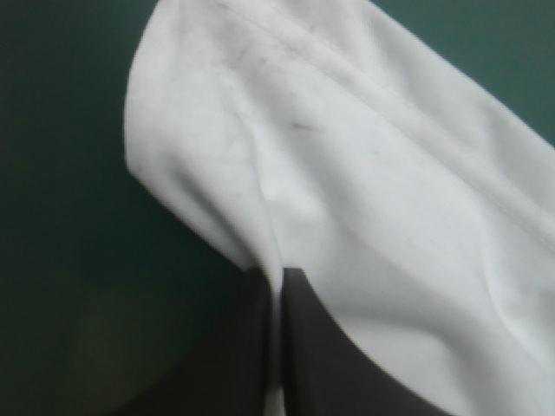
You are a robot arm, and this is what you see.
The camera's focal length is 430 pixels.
Camera distance of the white T-shirt at (x=364, y=190) in centimetres?
Answer: 12.0
Looking at this photo, what's the depth of the spot at (x=149, y=230) in centimetres?
Answer: 12.5
How far from the camera would you say the spot at (x=278, y=399) is in centimetres?
Answer: 11.7
